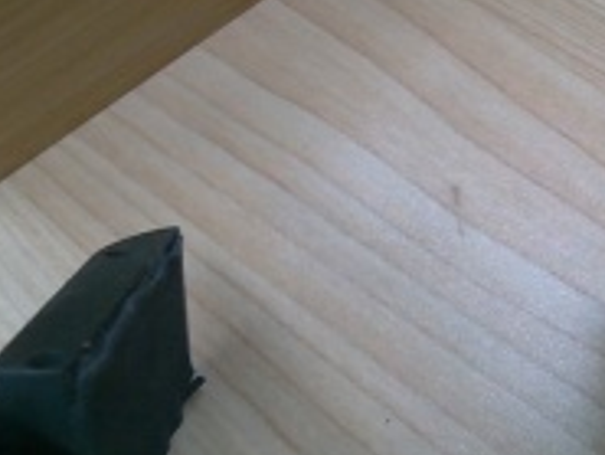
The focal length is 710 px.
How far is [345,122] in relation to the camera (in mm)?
127

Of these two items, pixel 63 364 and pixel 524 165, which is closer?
pixel 63 364

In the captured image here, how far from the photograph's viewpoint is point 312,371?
10.5 cm

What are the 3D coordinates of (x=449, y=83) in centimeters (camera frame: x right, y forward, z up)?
(2.7, 12.9, 2.7)

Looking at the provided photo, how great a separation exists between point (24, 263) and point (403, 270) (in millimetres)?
61

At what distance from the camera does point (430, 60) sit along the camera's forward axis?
13.2cm

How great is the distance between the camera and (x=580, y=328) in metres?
0.104

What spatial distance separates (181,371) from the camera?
0.092 meters

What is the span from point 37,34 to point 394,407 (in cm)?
7.8

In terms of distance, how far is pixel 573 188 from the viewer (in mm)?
116

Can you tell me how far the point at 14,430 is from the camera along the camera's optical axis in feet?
0.205

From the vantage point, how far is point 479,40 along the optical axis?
13.4cm

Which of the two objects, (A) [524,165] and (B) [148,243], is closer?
(B) [148,243]

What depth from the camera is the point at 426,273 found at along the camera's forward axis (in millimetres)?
111

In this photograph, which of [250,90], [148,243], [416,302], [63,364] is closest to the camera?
[63,364]

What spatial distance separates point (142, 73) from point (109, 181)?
0.023 meters

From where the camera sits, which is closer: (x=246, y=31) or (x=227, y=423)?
(x=227, y=423)

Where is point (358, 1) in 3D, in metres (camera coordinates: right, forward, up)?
(0.011, 0.142, 0.045)

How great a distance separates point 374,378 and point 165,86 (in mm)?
68

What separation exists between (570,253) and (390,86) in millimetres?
45

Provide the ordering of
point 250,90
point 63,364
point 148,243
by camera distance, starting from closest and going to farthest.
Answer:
1. point 63,364
2. point 148,243
3. point 250,90

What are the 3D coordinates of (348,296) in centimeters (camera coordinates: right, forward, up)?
(0.7, 11.0, -1.1)
